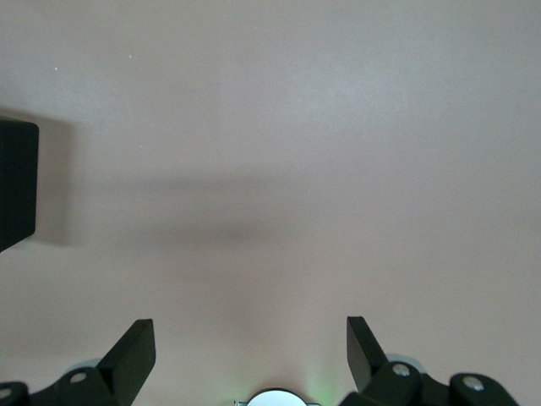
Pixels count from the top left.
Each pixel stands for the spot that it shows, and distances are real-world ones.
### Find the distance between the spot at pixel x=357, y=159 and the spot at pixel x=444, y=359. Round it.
47 centimetres

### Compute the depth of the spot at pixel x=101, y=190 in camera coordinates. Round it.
63 centimetres

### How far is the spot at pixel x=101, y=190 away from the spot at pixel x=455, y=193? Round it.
67 centimetres

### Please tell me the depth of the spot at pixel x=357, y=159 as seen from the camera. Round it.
59 centimetres

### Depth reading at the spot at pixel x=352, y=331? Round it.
14 centimetres

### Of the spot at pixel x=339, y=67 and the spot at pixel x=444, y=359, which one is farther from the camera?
the spot at pixel x=444, y=359

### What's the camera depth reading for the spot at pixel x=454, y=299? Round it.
65 centimetres

